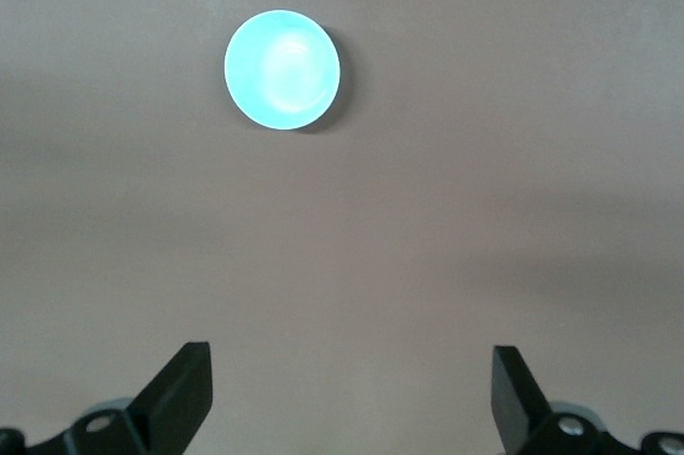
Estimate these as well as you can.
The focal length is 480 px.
How much distance separates the camera from the blue bowl at column 282, row 69? Roughly is fine. Spell it out. -> Twenty-one inches
What planar nudge makes the fingers point straight at the blue bowl at column 282, row 69? Roughly is fine. Spell it out. -> Left: four inches, up: six inches
